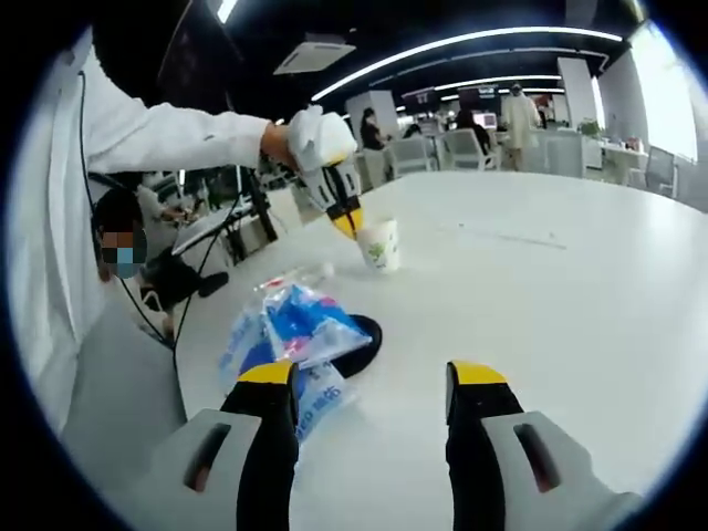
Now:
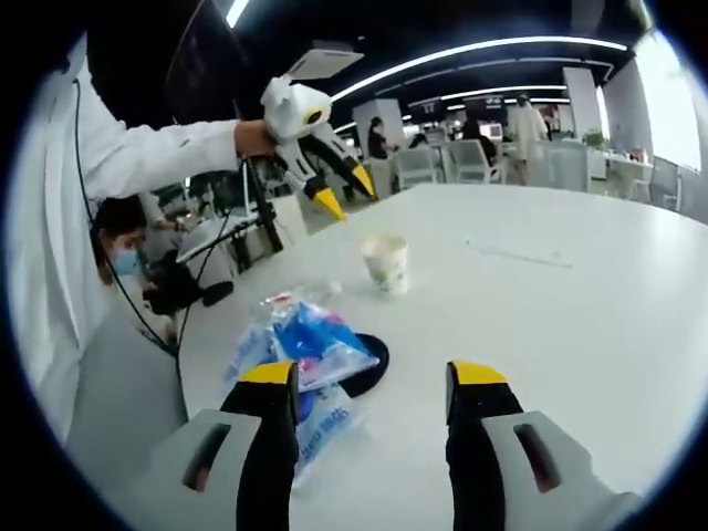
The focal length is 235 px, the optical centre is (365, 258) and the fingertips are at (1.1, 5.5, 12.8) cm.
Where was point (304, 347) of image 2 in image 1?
[297, 328]
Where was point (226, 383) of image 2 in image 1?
[220, 370]
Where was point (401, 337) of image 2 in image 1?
[394, 319]
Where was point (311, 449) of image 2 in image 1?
[303, 429]
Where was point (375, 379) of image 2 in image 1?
[368, 359]
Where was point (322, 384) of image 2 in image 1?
[314, 363]
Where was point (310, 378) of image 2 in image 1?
[301, 357]
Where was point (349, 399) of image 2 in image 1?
[341, 380]
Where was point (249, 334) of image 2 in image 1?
[243, 320]
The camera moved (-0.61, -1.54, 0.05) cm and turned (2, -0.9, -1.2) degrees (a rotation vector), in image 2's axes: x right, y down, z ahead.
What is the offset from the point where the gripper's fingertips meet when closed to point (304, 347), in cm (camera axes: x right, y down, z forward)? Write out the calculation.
Match in image 1: (297, 328)
Lens distortion: too large to triangulate
Depth ≈ 24.3 cm
Right of the camera ≈ -6.8 cm
Down from the camera ≈ 10.0 cm
From the fingertips = (right, down, depth) - fingertips = (-6.8, 10.0, 24.3) - (1.1, 5.5, 12.8) = (-7.9, 4.5, 11.5) cm
Between the fingers? no
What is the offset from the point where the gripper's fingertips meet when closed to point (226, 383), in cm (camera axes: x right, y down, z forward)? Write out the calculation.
Match in image 1: (220, 370)
Lens distortion: too large to triangulate
Depth ≈ 25.1 cm
Right of the camera ≈ -19.6 cm
Down from the camera ≈ 17.5 cm
From the fingertips = (right, down, depth) - fingertips = (-19.6, 17.5, 25.1) - (1.1, 5.5, 12.8) = (-20.7, 12.0, 12.3) cm
Between the fingers? no
